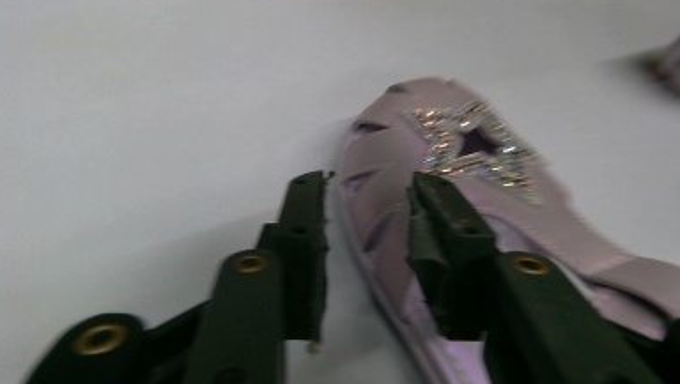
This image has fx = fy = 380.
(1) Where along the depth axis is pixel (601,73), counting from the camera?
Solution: 214mm.
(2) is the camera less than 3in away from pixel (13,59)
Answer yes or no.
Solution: No.
